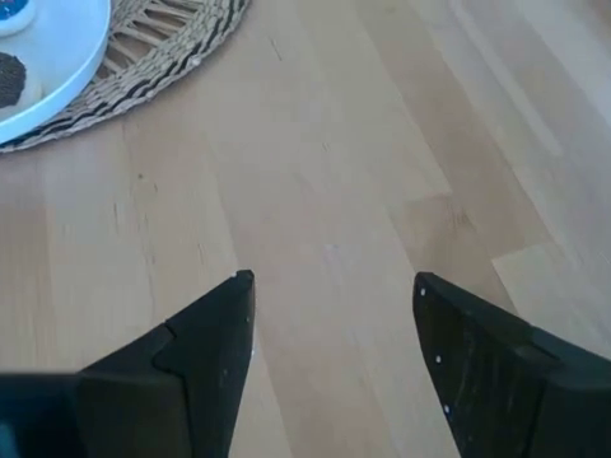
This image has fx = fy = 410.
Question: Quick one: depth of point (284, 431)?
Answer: 19.6 centimetres

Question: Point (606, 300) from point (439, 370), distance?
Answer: 20.9 centimetres

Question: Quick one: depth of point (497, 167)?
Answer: 27.6 centimetres

